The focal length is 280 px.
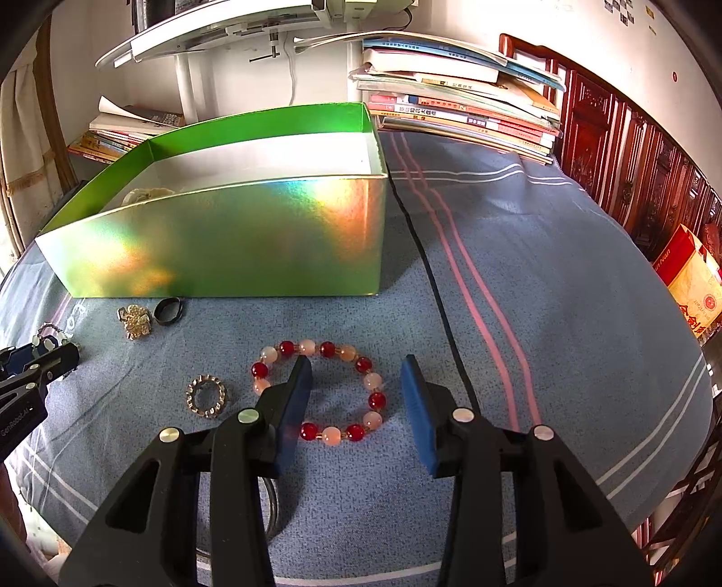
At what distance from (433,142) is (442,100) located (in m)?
0.065

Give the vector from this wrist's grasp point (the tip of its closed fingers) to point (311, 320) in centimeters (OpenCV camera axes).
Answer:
(-2.6, -2.2, 2.0)

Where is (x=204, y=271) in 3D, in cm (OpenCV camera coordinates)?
(-8.5, -1.3, 13.9)

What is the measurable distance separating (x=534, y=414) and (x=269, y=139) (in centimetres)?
33.2

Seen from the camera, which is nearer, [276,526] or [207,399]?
[276,526]

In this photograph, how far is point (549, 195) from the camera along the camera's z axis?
0.864ft

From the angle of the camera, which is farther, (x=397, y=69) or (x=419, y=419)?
(x=397, y=69)

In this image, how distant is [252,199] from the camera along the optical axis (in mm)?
109

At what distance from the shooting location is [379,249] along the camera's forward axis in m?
0.133

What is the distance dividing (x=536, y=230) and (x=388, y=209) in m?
0.139

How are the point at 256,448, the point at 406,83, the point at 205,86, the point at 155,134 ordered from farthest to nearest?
the point at 205,86
the point at 155,134
the point at 406,83
the point at 256,448

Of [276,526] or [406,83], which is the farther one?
[406,83]

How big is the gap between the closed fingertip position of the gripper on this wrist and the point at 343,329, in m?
0.025

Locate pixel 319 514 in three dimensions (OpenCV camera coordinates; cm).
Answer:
(-1.5, 8.7, 8.4)

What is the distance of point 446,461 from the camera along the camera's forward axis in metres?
0.063

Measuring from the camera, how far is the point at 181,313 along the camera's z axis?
0.151 m

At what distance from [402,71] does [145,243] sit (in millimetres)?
346

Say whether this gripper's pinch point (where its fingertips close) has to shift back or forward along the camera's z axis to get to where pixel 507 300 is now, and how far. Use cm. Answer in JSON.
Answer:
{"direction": "forward", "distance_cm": 2.8}

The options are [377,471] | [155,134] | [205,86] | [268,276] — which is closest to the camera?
[377,471]

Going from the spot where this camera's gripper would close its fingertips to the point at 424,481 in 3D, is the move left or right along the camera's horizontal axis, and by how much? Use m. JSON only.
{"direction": "right", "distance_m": 0.027}

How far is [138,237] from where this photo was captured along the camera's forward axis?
0.117 metres

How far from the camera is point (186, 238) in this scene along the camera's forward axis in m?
0.121

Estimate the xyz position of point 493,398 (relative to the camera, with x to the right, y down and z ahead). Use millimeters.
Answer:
(66, 50, 116)

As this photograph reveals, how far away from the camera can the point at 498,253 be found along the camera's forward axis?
187mm

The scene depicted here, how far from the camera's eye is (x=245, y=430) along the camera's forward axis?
0.068 m

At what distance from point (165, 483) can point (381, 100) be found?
1.471 ft

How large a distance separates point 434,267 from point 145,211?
6.84 inches
